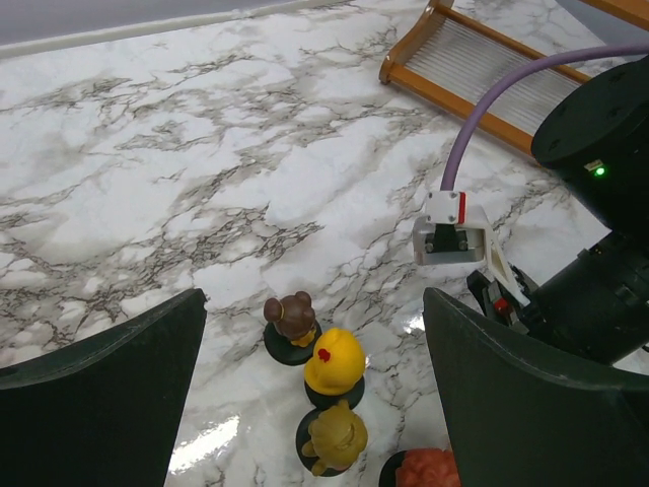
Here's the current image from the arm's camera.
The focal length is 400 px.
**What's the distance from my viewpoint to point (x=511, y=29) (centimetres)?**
Approximately 58.5 cm.

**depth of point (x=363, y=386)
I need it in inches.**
Approximately 12.2 in.

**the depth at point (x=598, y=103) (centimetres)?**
Approximately 18.0 cm.

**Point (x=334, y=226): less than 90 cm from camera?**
Yes.

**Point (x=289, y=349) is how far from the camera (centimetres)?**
Approximately 31.3 cm.

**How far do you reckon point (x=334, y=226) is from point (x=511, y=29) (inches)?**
Approximately 17.9 in.

